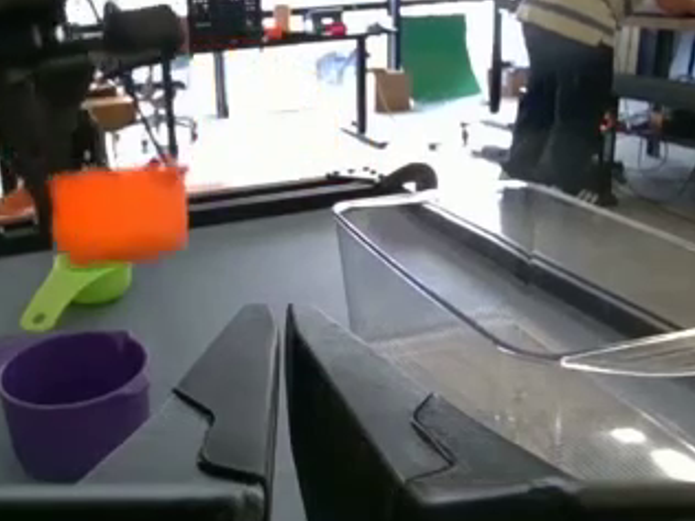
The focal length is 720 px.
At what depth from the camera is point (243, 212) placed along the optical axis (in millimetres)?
768

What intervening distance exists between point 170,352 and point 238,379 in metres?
0.438

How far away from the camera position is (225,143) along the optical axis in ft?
12.397

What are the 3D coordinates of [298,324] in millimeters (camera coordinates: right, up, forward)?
(-7, -9, 100)

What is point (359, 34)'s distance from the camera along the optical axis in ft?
13.414

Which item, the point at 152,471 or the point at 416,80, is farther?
the point at 416,80

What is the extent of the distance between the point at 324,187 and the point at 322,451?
0.743 metres

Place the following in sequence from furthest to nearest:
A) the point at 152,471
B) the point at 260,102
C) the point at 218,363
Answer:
the point at 260,102 > the point at 218,363 > the point at 152,471

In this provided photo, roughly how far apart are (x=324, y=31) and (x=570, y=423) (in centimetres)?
382.1

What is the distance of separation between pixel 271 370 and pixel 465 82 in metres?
4.585

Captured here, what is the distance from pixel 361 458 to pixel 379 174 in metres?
0.763

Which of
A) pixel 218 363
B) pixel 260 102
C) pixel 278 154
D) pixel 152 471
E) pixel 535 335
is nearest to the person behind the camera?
pixel 152 471

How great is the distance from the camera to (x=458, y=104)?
4521 millimetres

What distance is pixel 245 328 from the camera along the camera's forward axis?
0.093m

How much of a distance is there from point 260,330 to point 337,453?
0.070 ft

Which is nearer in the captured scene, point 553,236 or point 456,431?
point 456,431

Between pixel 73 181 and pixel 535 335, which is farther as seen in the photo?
pixel 535 335

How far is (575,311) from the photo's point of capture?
1.826ft

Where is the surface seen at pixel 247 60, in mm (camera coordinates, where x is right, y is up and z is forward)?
(-578, 1149, 4054)

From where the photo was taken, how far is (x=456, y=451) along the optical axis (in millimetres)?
68

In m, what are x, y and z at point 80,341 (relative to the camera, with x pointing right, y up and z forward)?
(-0.154, -0.047, 0.399)

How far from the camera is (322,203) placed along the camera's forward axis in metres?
0.795

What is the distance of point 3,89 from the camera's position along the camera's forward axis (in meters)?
0.333
